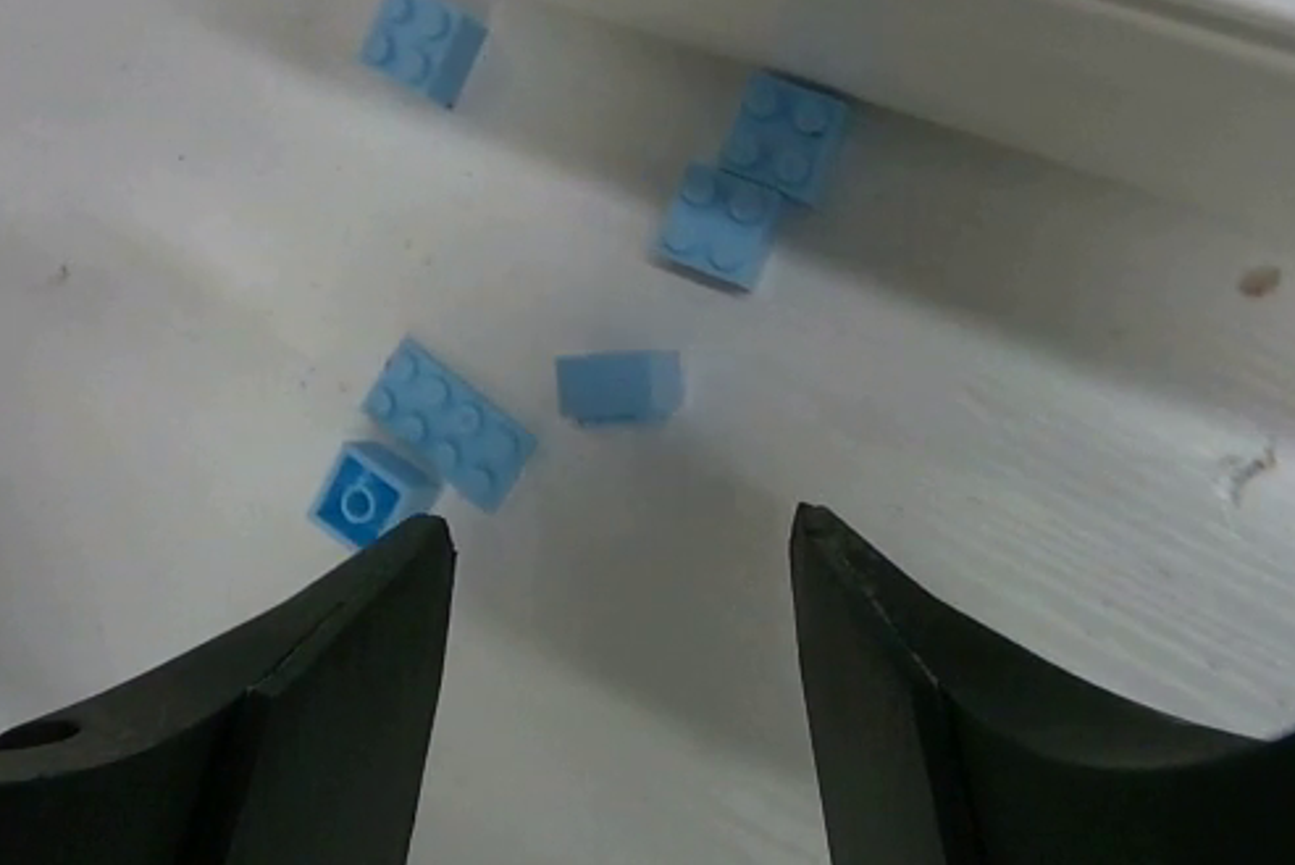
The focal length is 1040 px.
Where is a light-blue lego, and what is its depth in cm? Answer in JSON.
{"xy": [468, 437], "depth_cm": 18.3}
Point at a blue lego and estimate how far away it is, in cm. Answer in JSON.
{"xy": [421, 43], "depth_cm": 17.8}
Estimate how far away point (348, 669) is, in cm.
9.9
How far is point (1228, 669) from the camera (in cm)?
15.0
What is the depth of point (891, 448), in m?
0.164
